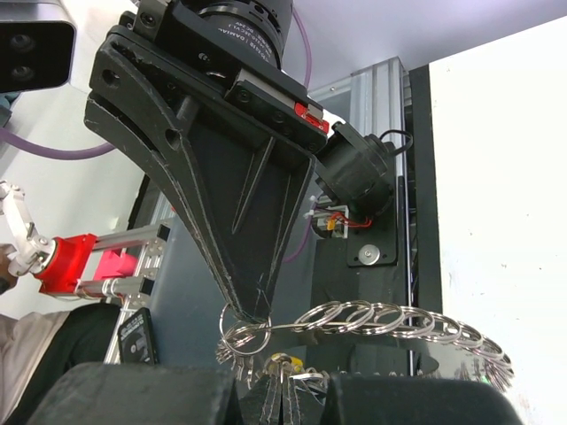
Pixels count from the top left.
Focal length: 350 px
Operator: Could you work out the distance between the point at <112, 266> and the point at <556, 164>, in inches? No need to be exact. Just the number.
Robot: 31
Operator: How far is it from the point at <112, 289> over to the point at <350, 104>, in inches? No need to be exact. Just the number.
Robot: 23
Operator: Does the point at <350, 104> appear deeper in the image than the point at <112, 266>? Reply YES or NO.
Robot: NO
Operator: I'd like the distance from the camera to the point at <151, 135>. Report lengths in inches. No need to be exact. Just the number.
Robot: 5
Operator: The point at <112, 289> — depth, in inches? No need to be exact. Just the number.
Robot: 27
